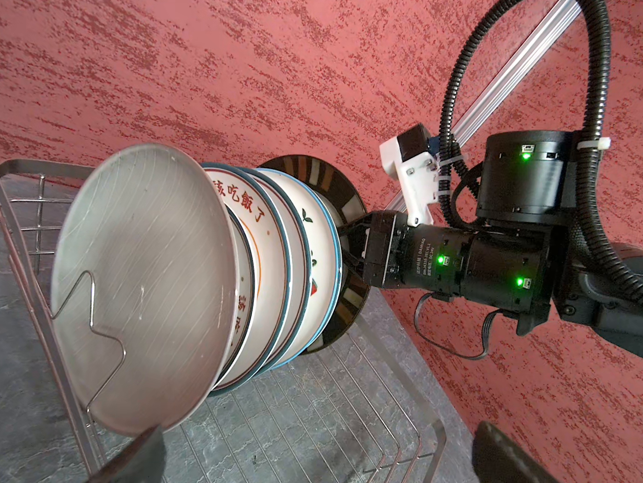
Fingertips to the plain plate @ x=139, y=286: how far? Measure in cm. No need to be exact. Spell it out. twenty-two centimetres
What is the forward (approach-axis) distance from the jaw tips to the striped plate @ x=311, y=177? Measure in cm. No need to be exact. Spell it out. thirty centimetres
